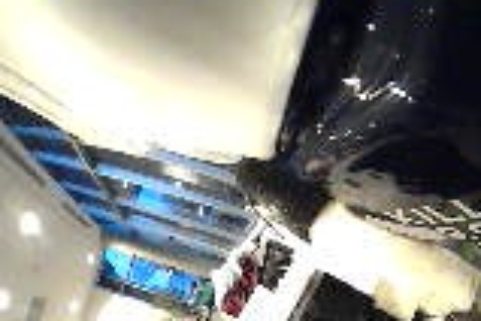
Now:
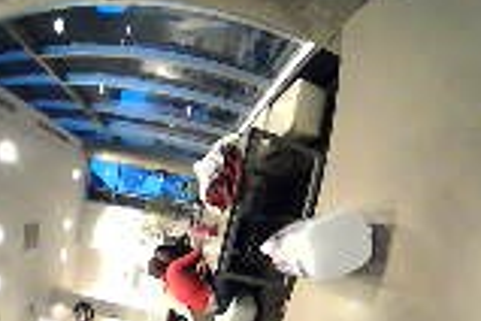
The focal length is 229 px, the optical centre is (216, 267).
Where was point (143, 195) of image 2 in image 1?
[151, 288]
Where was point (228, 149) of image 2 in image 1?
[245, 260]
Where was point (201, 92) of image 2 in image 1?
[215, 198]
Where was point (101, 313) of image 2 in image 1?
out of view
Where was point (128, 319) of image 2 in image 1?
out of view
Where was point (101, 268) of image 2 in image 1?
out of view
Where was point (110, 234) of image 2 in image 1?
out of view
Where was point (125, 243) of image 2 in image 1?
out of view
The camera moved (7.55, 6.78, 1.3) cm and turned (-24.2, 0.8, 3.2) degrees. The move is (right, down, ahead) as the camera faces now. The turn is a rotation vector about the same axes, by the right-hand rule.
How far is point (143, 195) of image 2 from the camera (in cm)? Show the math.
Match in image 1: (151, 288)
Lens distortion: small
With the camera's turn undone = (151, 288) rotated by (24.2, -0.8, -3.2) degrees = (143, 192)
Parallax in y = 192 - 195 = -3 px, too small to triangulate
Estimated depth ≈ 622.2 cm
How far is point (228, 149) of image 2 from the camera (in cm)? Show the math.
Match in image 1: (245, 260)
Lens distortion: too large to triangulate
Estimated depth ≈ 144.2 cm
